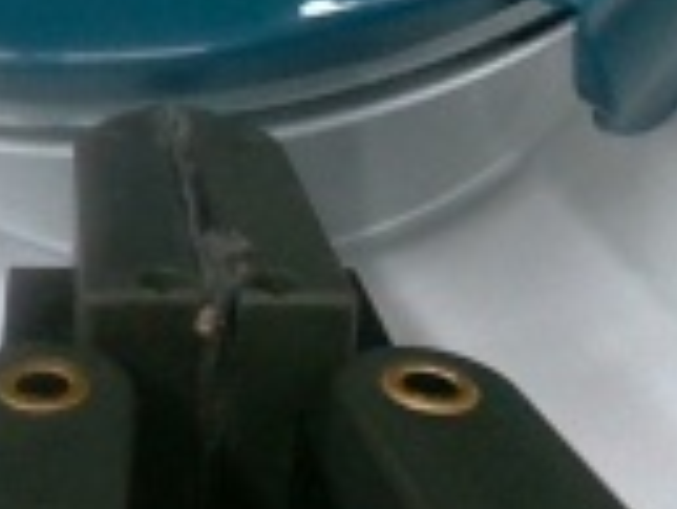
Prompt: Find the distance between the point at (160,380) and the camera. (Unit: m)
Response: 0.075 metres

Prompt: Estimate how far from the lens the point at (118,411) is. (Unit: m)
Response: 0.068 metres

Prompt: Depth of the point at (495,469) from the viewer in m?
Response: 0.068 metres

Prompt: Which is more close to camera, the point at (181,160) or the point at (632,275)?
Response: The point at (181,160)

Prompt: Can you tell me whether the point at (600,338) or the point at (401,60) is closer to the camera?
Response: The point at (401,60)

